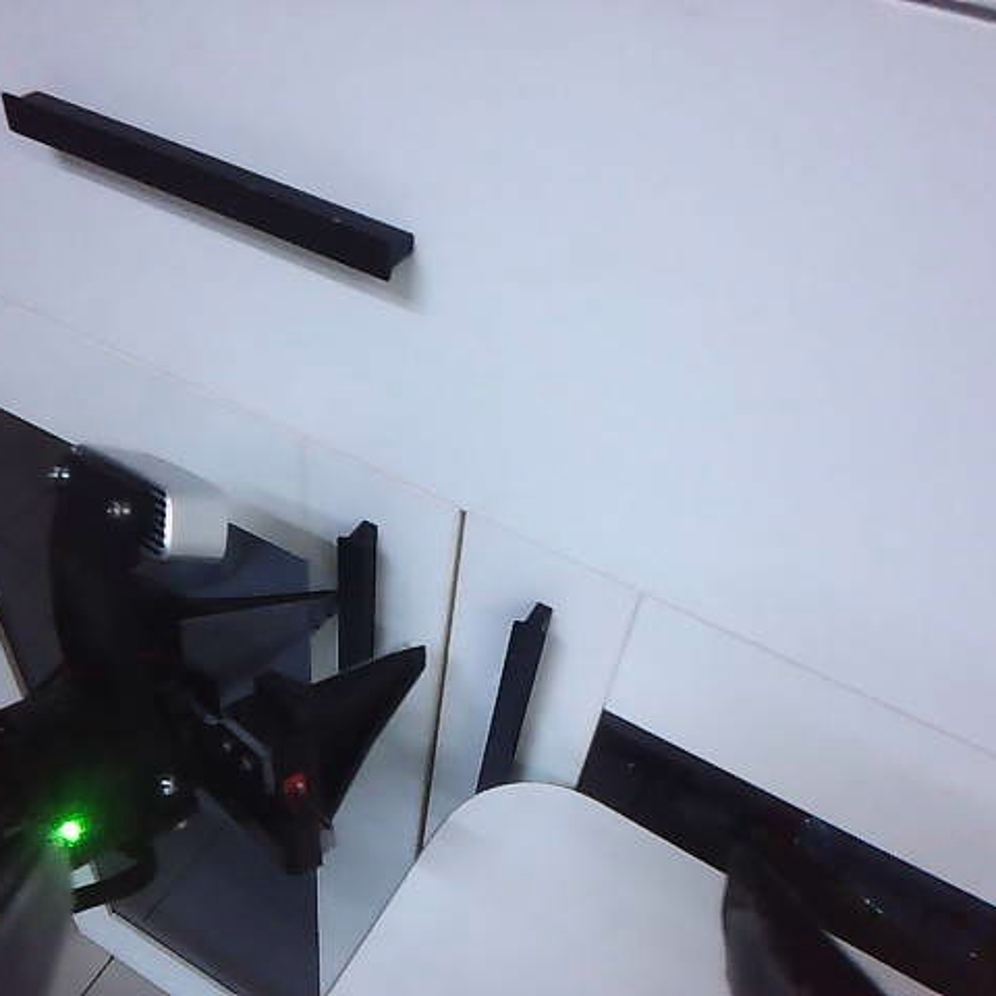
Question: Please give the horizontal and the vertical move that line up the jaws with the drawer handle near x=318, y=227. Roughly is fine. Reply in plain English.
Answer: About 43 millimetres left and 5 millimetres up.

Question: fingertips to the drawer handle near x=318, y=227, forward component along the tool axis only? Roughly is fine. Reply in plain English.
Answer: Approximately 211 millimetres.

